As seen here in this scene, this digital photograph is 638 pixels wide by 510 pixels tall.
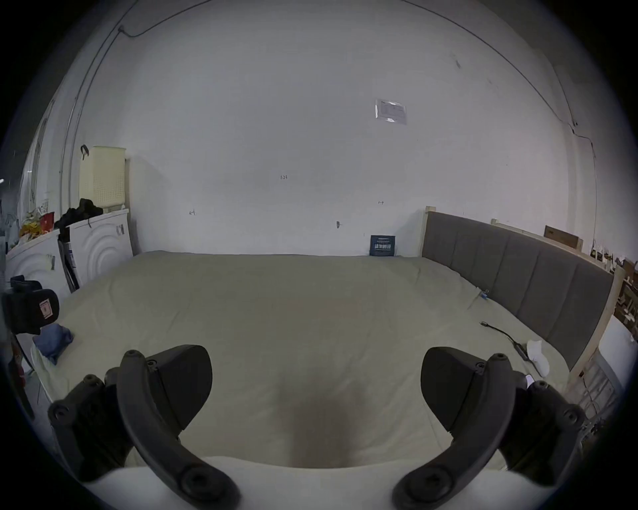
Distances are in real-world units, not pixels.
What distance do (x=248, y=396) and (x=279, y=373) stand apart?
0.085 m

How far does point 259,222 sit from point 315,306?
73.2 cm

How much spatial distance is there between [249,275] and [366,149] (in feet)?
3.214

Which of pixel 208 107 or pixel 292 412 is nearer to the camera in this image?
pixel 292 412

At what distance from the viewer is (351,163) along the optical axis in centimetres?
104.6

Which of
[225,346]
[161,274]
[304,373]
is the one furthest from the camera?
[161,274]

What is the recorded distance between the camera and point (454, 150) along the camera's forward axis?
101.7cm

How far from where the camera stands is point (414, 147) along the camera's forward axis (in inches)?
40.11

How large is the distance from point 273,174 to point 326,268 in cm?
64.0

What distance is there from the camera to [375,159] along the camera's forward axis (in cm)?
104.2

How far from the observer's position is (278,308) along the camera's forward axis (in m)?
0.567

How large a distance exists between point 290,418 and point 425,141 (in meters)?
1.515

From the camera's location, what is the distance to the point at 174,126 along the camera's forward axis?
86.1cm

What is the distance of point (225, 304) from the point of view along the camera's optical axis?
0.563m

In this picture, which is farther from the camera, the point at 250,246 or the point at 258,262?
the point at 250,246

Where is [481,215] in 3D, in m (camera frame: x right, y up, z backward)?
(1.363, 0.331, -1.176)

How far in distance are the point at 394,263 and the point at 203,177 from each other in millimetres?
1289

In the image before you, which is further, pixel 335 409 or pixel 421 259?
pixel 421 259

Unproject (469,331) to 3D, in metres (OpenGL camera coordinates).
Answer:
(0.449, -0.228, -0.415)

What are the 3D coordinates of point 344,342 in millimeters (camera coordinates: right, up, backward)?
(62, -218, -436)

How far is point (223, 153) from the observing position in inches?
38.29

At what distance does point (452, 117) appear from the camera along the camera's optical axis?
3.061 ft

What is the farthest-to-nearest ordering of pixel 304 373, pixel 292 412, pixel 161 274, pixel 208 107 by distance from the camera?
1. pixel 208 107
2. pixel 161 274
3. pixel 304 373
4. pixel 292 412
